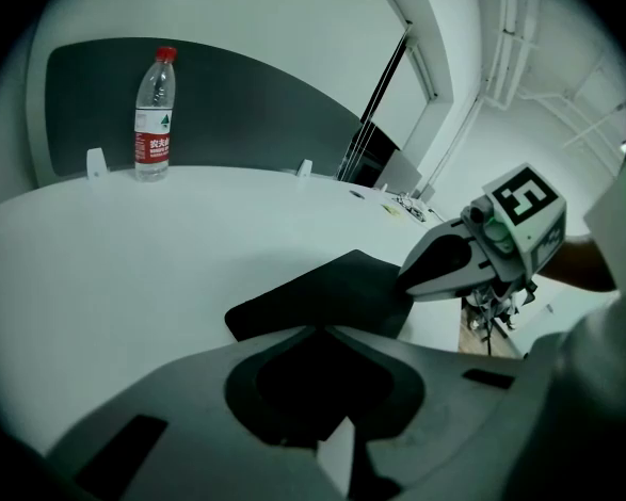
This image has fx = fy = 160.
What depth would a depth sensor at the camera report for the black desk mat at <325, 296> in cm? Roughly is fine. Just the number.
16
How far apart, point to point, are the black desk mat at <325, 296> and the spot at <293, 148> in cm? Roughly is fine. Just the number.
43
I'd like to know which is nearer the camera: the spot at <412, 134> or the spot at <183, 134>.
spot at <183, 134>
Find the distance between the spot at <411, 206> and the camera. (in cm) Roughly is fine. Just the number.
86
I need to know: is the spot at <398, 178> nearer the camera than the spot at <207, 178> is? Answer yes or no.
No.
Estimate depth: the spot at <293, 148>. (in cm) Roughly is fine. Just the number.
41
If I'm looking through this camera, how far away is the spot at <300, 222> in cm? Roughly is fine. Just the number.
28
